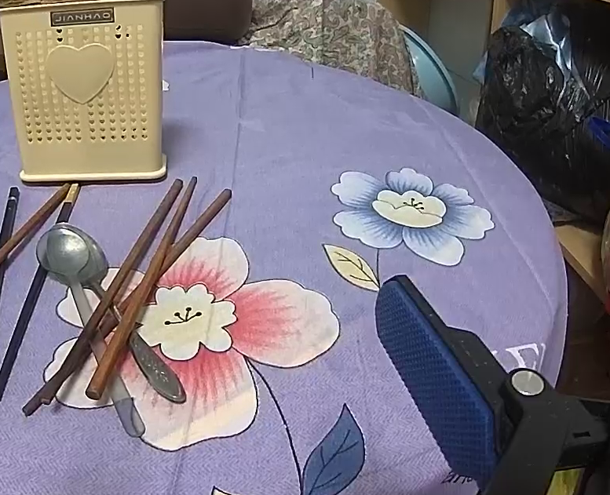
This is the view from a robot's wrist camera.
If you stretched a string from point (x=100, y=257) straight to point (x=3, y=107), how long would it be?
Roughly 38.6 centimetres in a straight line.
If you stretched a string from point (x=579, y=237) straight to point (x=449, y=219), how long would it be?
Roughly 51.6 centimetres in a straight line.
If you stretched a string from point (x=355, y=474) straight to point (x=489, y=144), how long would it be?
Roughly 43.3 centimetres in a straight line.
